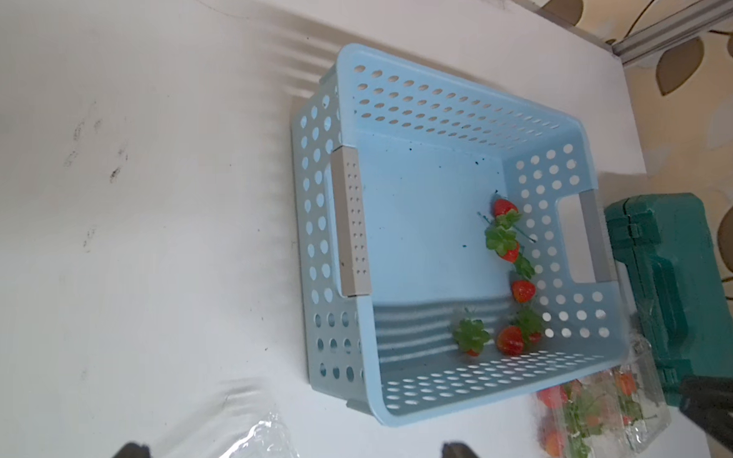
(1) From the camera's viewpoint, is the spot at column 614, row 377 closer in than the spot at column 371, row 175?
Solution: no
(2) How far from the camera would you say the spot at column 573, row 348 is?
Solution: 0.425 meters
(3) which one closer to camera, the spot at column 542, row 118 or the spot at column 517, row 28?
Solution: the spot at column 542, row 118
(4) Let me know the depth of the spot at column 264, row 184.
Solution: 0.295 meters
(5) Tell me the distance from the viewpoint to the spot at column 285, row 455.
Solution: 0.267 meters
